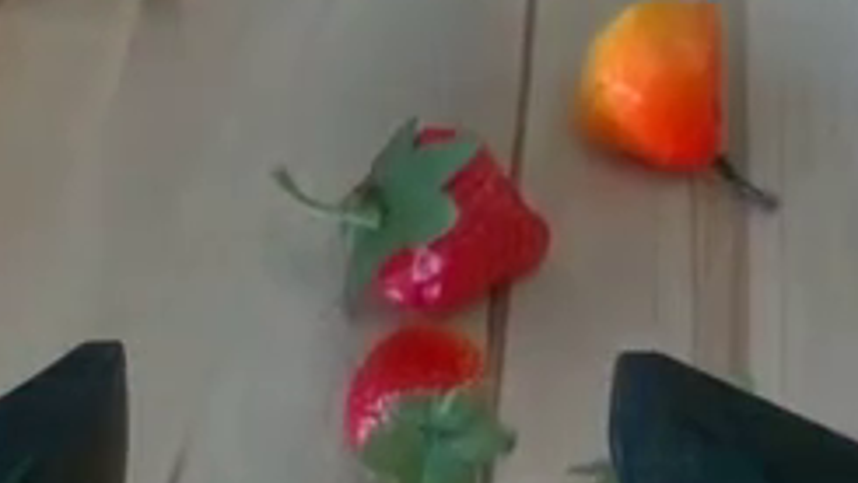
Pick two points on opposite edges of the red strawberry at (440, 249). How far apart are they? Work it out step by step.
Physical span ≈ 3.0 cm
Endpoints: (383, 155), (472, 302)
Span in the image = √((472 - 383)² + (302 - 155)²) = 172 px
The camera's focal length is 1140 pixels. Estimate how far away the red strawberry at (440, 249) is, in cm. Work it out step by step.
Depth = focal length · physical span / span in the image = 1140 · 3.0 / 172 = 19.9 cm
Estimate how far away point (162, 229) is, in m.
0.23
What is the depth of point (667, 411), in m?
0.09
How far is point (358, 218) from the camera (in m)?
0.21
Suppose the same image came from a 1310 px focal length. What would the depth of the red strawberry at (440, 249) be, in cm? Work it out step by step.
Depth = focal length · physical span / span in the image = 1310 · 3.0 / 172 = 22.8 cm
